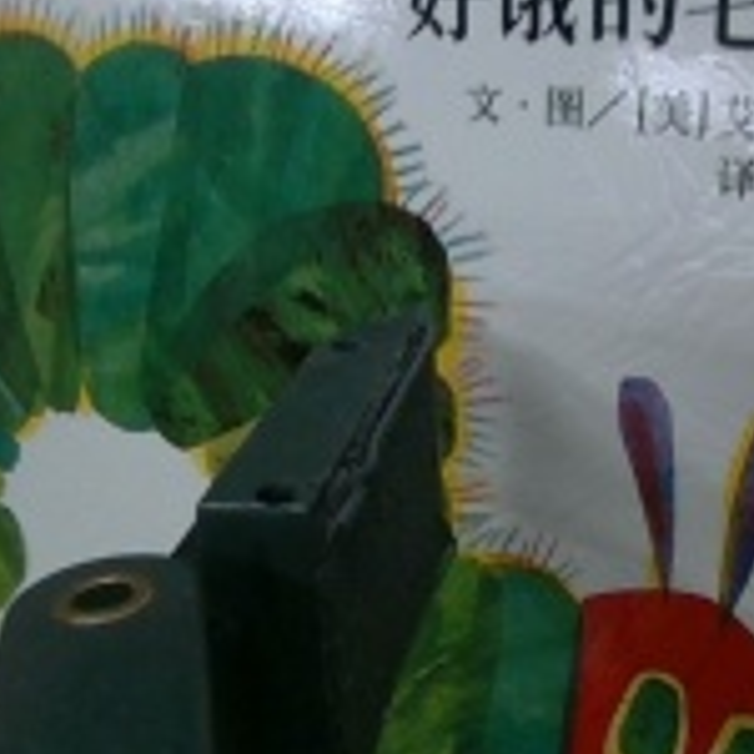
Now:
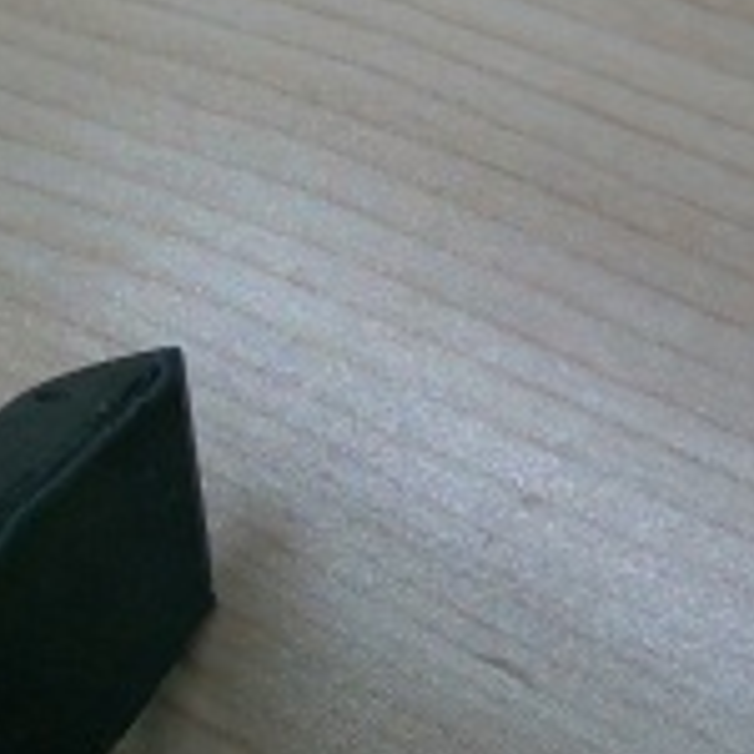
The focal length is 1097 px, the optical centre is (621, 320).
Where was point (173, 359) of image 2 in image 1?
on the gripper
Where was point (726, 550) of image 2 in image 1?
out of view
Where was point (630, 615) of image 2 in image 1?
out of view
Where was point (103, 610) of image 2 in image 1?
on the gripper
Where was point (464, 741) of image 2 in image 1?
out of view
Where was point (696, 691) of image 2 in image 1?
out of view
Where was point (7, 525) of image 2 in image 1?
on the gripper
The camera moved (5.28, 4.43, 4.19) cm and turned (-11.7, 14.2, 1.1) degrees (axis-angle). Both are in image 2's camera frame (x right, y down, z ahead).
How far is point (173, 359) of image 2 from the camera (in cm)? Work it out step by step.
Same point in image 1: it moves with the camera, so can't triangulate
Depth by eye: about 8.1 cm
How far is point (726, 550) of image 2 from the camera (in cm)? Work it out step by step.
Same point in image 1: out of view, so can't triangulate
Depth by eye: about 9.8 cm
